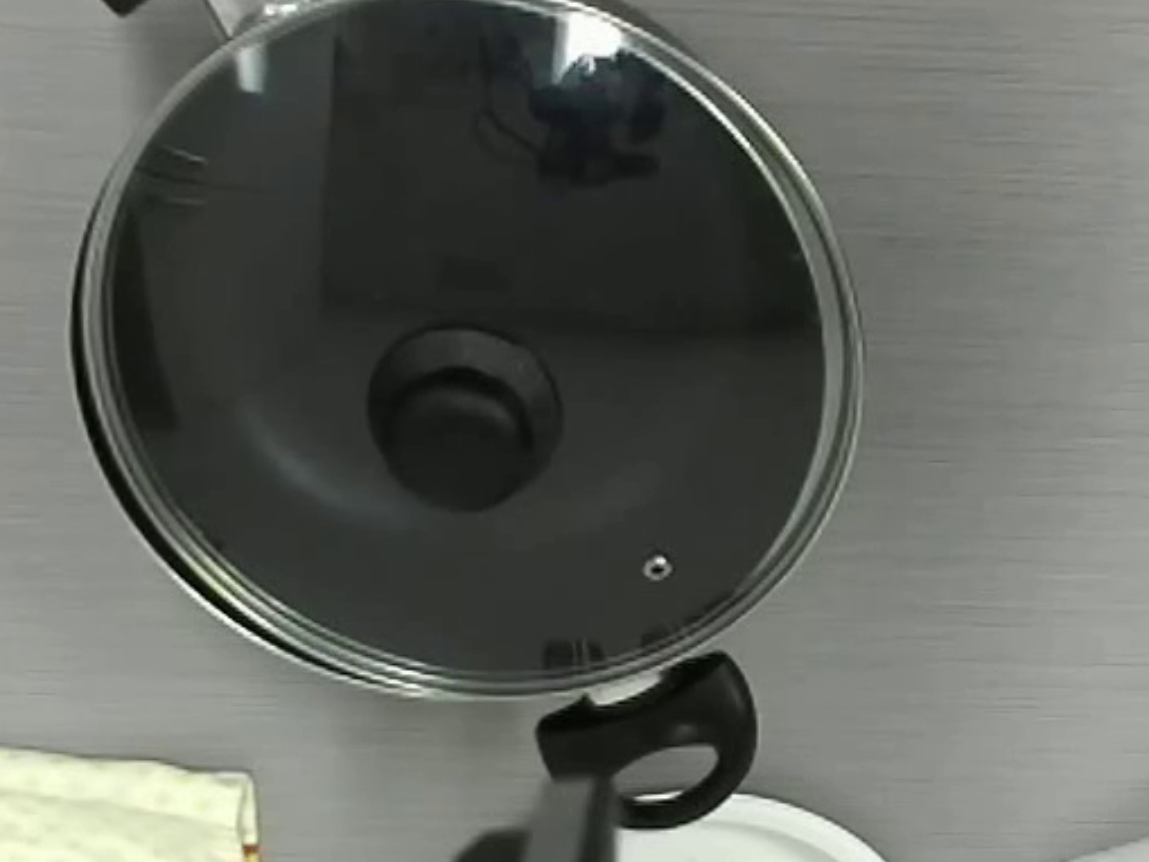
camera-to-lid distance ... 22.0 in
the lid span across ... 9.5 in
